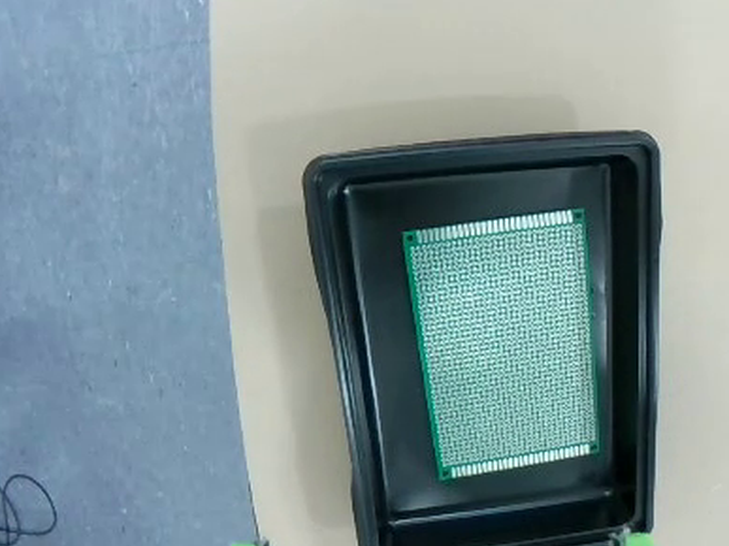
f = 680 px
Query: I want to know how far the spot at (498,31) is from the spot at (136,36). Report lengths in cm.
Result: Roughly 99.8 cm in a straight line.
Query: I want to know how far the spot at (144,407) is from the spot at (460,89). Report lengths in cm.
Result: Roughly 111.5 cm in a straight line.
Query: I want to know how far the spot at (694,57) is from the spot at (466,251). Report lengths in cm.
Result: Roughly 13.8 cm in a straight line.
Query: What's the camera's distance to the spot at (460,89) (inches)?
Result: Approximately 10.8 in.
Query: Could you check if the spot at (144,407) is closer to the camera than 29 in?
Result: No
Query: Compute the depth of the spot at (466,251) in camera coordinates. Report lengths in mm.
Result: The spot at (466,251) sits about 285 mm away.
